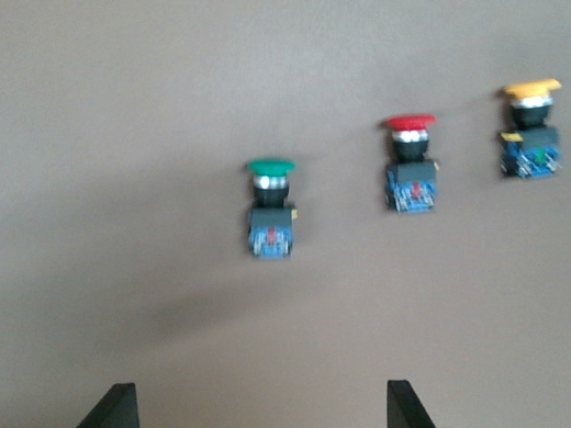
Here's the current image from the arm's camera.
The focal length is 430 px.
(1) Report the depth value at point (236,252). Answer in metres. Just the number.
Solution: 0.368
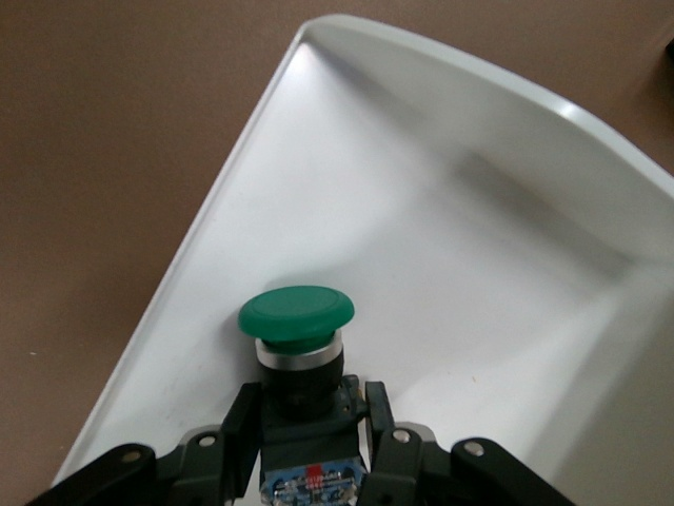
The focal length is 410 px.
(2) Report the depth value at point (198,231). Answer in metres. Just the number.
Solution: 0.148
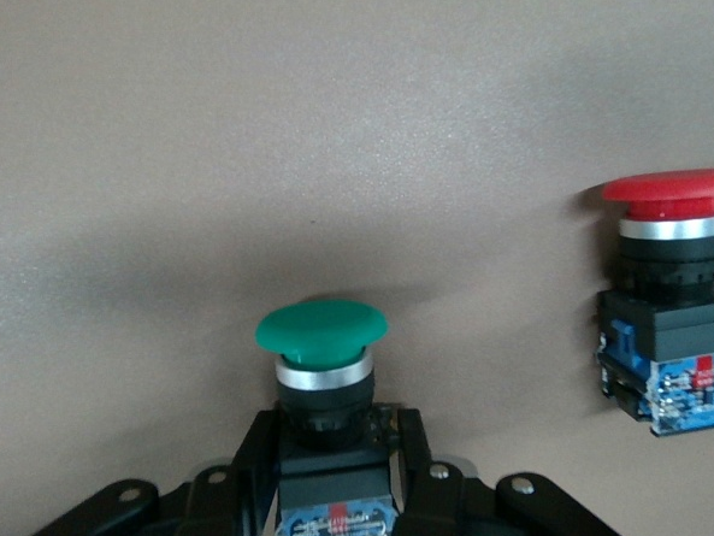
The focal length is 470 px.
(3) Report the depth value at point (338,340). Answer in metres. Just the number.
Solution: 0.125
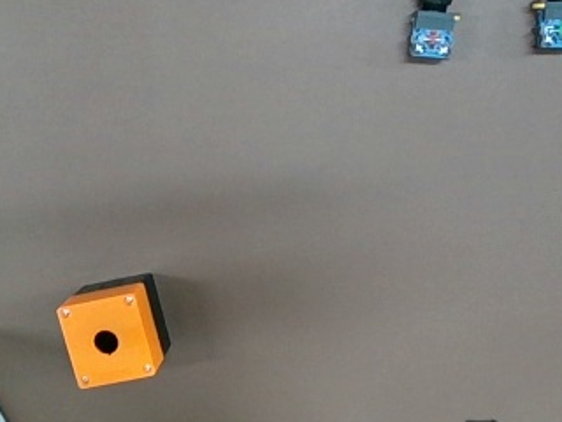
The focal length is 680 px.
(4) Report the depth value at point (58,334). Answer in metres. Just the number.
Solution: 0.671
